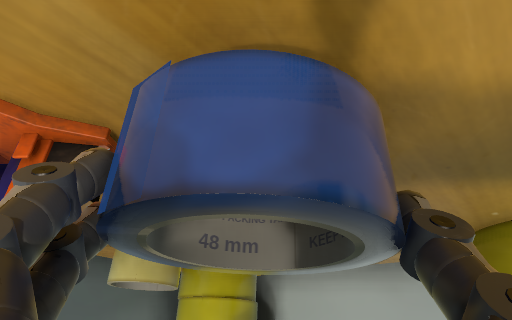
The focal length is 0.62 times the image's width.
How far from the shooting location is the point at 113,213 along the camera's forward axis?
8.8 cm

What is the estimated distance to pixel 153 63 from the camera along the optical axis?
131mm

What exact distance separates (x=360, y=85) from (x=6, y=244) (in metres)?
0.104

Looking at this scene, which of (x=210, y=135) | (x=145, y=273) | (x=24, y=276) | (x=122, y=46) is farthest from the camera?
(x=145, y=273)

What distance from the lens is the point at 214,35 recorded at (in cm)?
11.8

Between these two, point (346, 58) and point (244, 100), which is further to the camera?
point (346, 58)

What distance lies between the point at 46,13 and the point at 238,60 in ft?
0.241

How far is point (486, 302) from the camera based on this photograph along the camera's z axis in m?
0.071

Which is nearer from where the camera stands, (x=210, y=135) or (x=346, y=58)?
(x=210, y=135)

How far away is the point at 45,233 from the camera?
8.1 centimetres

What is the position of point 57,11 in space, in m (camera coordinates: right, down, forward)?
(-0.069, -0.051, 0.111)

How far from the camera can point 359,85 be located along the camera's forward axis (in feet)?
0.349

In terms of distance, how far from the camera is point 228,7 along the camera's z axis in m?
0.107

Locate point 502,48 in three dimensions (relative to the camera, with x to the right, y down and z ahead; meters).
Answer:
(0.091, -0.041, 0.118)

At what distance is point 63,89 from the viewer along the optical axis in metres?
0.148

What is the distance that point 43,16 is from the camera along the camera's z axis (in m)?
0.113

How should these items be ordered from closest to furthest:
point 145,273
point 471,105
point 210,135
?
point 210,135
point 471,105
point 145,273

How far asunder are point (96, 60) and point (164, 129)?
6.5 centimetres

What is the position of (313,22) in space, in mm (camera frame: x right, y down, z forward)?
(20, -48, 111)

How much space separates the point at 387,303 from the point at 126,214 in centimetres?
44.3

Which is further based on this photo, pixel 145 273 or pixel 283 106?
pixel 145 273

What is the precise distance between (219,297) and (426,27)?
1.505ft

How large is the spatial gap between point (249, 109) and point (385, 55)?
6.9 cm
